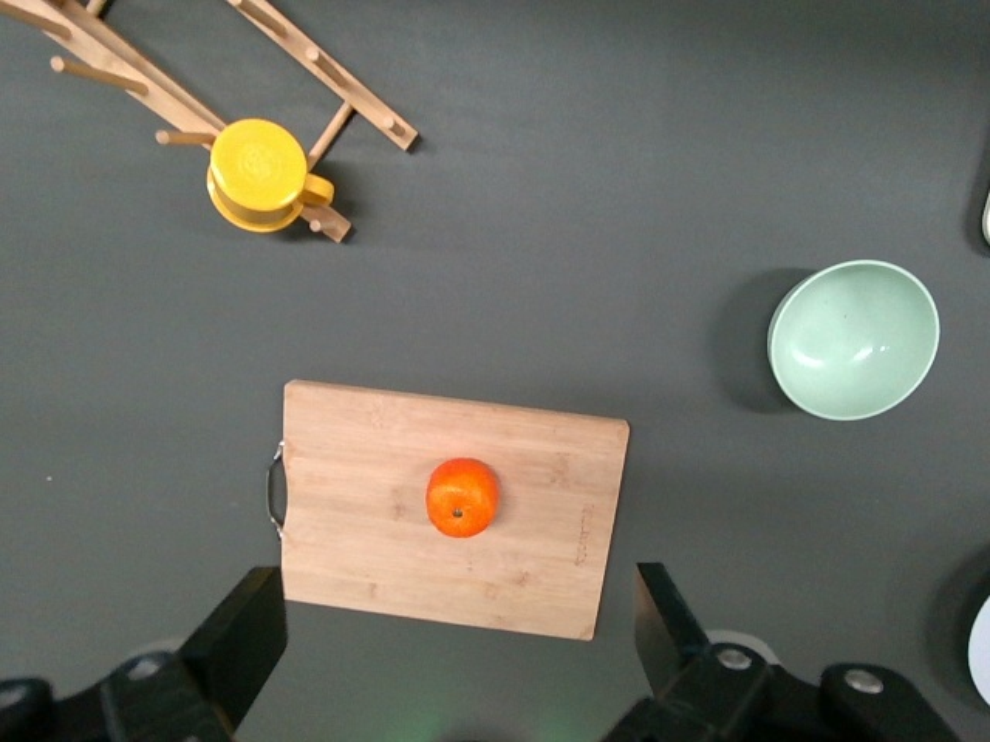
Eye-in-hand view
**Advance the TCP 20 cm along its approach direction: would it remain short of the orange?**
Yes.

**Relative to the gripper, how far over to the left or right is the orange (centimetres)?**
2.4 cm to the left.

